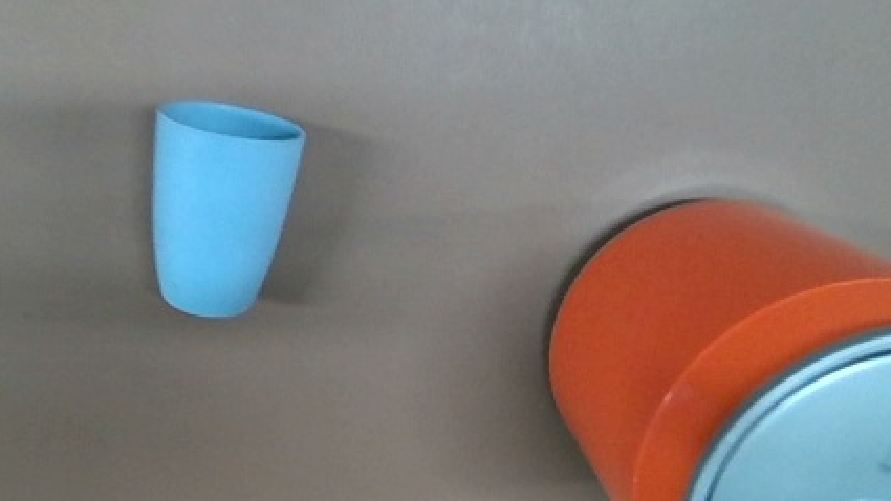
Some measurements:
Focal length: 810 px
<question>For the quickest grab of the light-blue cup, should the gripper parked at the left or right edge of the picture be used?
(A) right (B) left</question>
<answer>(B)</answer>
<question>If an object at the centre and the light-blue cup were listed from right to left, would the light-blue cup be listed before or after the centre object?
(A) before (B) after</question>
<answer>(B)</answer>
